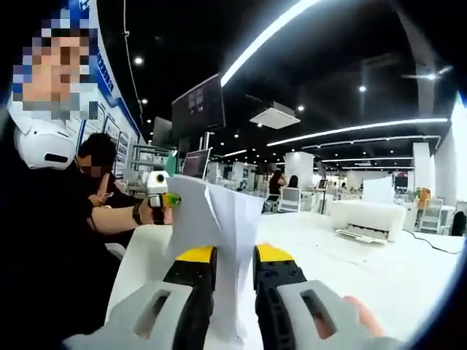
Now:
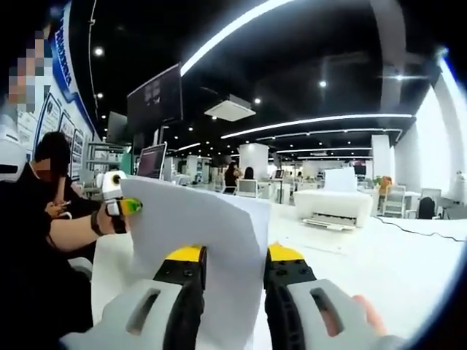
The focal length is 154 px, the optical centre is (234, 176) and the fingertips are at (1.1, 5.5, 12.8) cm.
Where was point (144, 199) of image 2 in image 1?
[182, 194]
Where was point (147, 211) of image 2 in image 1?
[183, 203]
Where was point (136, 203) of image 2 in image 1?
[175, 197]
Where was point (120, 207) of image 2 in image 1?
[162, 200]
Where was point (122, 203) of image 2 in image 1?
[163, 196]
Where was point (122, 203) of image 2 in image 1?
[163, 197]
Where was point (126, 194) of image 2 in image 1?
[169, 190]
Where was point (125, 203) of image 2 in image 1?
[166, 197]
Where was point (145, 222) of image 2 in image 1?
[182, 215]
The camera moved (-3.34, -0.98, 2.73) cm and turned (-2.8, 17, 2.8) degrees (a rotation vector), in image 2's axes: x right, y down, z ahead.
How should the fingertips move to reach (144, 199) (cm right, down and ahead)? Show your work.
Match in image 1: (182, 194)
Lens distortion: too large to triangulate
Depth by eye ~ 20.9 cm
Right of the camera ~ -13.9 cm
Down from the camera ~ 3.5 cm
From the fingertips = (right, down, depth) - fingertips = (-13.9, 3.5, 20.9) - (1.1, 5.5, 12.8) = (-15.0, -2.0, 8.1) cm
Would the fingertips close on that exact spot? no
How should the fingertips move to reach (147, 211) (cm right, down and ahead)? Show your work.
Match in image 1: (183, 203)
Lens distortion: too large to triangulate
Depth by eye ~ 20.6 cm
Right of the camera ~ -13.3 cm
Down from the camera ~ 5.3 cm
From the fingertips = (right, down, depth) - fingertips = (-13.3, 5.3, 20.6) - (1.1, 5.5, 12.8) = (-14.4, -0.2, 7.8) cm
Would the fingertips close on that exact spot? no
